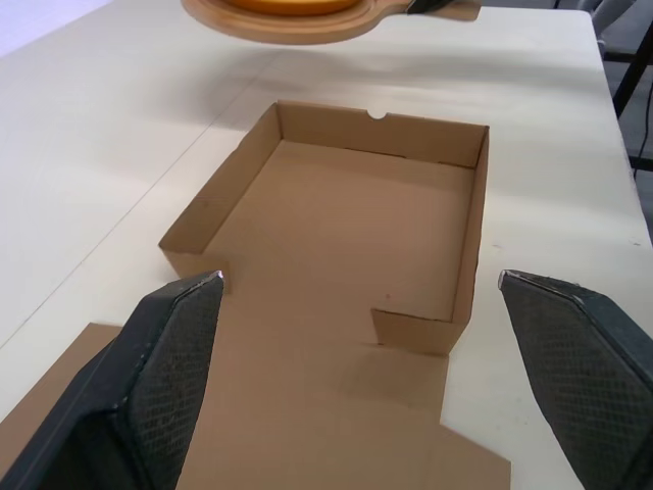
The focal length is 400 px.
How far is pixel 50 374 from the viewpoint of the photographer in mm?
250

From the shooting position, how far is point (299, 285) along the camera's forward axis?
28.2 cm

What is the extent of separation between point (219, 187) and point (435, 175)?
0.609 ft

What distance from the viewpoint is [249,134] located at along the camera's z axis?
35.7cm

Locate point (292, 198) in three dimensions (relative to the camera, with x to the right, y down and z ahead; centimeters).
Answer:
(-3.1, -4.0, 34.6)

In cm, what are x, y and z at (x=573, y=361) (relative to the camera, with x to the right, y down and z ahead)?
(4.4, 2.1, 7.2)

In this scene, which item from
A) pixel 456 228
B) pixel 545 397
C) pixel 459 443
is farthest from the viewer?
pixel 456 228

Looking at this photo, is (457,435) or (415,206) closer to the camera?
(457,435)

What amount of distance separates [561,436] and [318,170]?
31.8cm

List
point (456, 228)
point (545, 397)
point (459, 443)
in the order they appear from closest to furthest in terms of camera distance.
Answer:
point (545, 397)
point (459, 443)
point (456, 228)

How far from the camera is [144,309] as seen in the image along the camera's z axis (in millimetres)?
72

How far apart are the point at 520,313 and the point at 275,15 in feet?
1.197

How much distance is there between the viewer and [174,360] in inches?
2.73

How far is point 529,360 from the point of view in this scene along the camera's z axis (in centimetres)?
8.8

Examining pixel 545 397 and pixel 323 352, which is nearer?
pixel 545 397

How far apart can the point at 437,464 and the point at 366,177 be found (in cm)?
23.5

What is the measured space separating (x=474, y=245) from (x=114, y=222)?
29.7cm

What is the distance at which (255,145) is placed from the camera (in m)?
0.367

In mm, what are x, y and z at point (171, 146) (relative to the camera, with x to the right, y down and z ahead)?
(-167, -105, 425)

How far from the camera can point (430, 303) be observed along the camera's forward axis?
26.5 cm

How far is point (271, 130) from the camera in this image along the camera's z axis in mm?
390

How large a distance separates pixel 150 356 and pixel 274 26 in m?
0.361

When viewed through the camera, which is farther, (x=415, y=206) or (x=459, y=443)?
(x=415, y=206)
